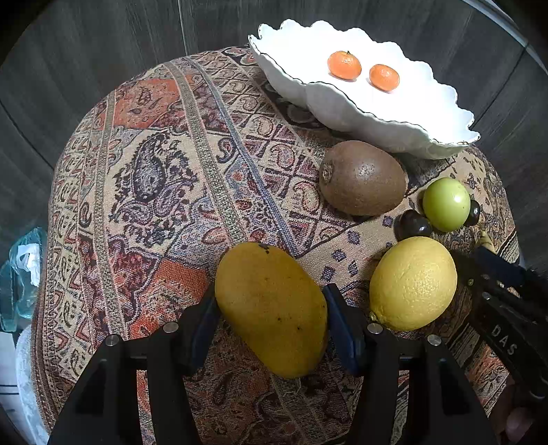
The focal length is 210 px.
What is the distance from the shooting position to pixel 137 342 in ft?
0.21

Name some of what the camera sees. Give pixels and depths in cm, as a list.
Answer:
- cloth-covered desk (143, 191): 14.7 cm

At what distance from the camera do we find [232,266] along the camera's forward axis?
0.312 ft

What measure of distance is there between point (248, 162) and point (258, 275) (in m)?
0.10

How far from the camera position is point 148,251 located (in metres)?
0.13

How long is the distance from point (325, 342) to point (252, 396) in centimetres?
6.0

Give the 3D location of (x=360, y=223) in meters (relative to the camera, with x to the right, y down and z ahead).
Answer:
(0.066, 0.000, 0.152)

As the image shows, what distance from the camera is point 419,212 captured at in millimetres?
163

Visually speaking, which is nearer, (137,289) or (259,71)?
(137,289)

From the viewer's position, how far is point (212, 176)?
15.7 centimetres

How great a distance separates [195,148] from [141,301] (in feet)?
0.43

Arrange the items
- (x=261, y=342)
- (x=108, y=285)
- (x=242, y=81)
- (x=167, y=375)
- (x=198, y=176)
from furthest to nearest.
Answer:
(x=242, y=81)
(x=198, y=176)
(x=108, y=285)
(x=261, y=342)
(x=167, y=375)

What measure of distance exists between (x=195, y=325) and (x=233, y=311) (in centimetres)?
2.0

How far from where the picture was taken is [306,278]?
101 mm

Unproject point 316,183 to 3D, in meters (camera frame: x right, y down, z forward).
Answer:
(0.033, -0.031, 0.165)

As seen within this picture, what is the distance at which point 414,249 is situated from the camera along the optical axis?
0.329ft

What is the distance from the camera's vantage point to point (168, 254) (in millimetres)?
128

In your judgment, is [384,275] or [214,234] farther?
[214,234]
